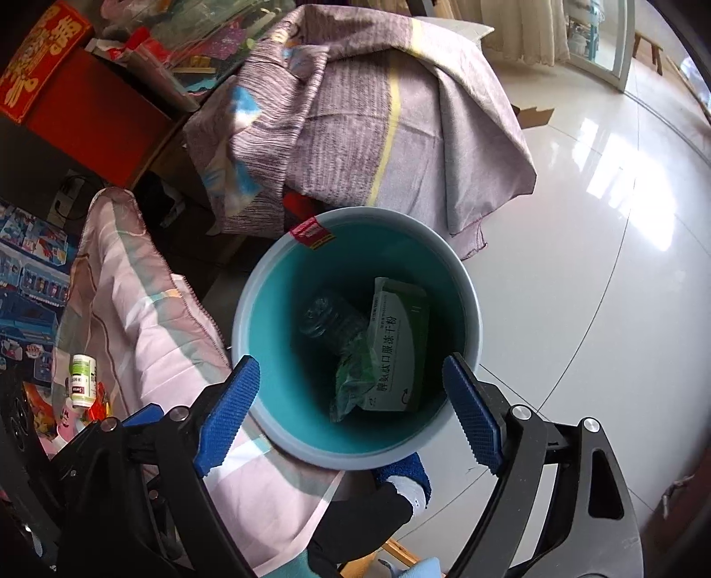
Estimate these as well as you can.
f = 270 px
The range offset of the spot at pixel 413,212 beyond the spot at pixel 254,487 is two hundred twenty millimetres.
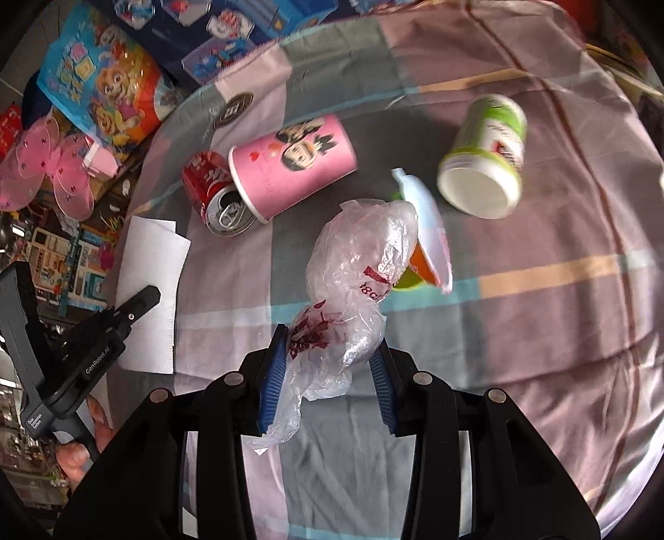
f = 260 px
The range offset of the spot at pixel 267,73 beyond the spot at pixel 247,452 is one hundred thirty-nine millimetres.
